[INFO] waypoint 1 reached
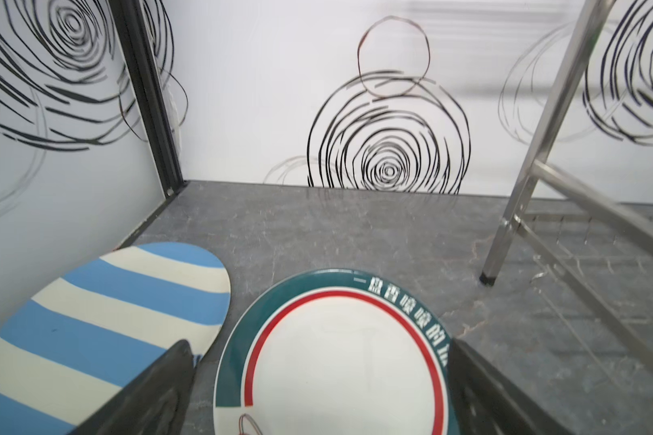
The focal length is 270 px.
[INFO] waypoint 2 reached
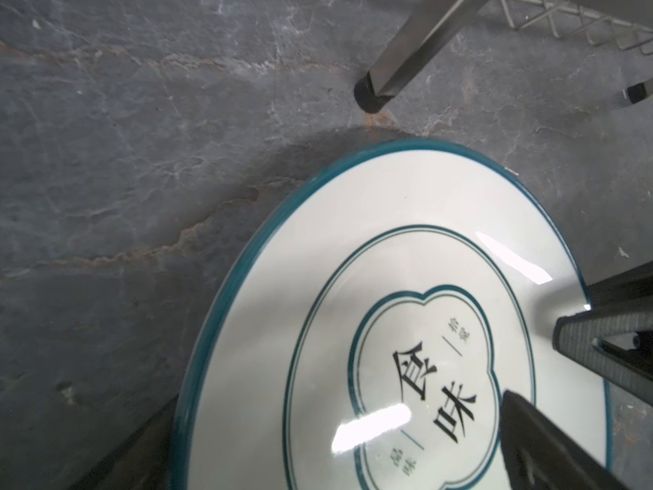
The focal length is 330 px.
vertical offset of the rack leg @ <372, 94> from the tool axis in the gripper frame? 0.069m up
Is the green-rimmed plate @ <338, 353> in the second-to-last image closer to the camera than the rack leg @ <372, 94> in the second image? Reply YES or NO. NO
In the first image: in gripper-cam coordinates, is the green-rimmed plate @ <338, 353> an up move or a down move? down
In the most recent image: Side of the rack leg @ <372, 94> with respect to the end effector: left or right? right
